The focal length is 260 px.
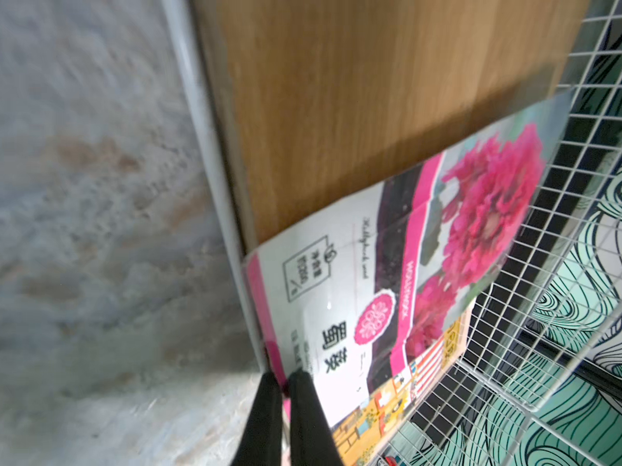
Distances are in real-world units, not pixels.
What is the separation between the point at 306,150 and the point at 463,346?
0.951 ft

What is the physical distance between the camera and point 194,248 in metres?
0.063

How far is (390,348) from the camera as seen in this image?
137 mm

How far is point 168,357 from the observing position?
69 mm

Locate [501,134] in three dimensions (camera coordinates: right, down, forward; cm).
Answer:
(7.5, -3.7, 11.3)

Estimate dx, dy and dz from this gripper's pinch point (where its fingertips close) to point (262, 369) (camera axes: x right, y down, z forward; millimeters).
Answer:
(-10, -3, 4)

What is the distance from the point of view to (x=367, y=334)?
116 mm

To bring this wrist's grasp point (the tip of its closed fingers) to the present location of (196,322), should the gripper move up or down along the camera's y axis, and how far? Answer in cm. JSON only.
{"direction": "up", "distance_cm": 2.7}

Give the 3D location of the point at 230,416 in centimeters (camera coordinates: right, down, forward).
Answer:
(-3.1, 6.6, 9.8)

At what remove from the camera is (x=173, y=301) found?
0.211 feet

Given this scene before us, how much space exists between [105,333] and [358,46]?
0.087 m

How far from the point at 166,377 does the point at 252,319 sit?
0.029 m

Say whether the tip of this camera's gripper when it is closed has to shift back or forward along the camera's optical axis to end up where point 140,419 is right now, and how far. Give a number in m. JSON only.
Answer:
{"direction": "back", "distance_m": 0.024}

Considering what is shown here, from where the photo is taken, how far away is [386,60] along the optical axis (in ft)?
0.230

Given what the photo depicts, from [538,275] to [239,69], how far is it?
0.906 ft

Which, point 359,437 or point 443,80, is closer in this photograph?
point 443,80

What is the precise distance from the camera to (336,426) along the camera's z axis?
0.469 feet

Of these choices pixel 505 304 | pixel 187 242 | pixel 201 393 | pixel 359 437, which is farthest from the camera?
pixel 505 304

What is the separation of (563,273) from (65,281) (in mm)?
641

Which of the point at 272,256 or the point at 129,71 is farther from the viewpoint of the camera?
the point at 272,256

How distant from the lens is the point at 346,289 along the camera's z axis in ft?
0.313

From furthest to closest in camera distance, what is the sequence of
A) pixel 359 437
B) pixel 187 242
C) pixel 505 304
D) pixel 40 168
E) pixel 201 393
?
pixel 505 304
pixel 359 437
pixel 201 393
pixel 187 242
pixel 40 168

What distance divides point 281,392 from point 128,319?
0.055 m

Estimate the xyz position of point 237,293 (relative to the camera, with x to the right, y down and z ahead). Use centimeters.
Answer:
(-2.3, 1.7, 7.7)

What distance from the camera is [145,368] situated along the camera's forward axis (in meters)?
0.066

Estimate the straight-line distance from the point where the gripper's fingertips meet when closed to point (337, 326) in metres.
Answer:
0.027

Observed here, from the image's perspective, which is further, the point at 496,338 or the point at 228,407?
the point at 496,338
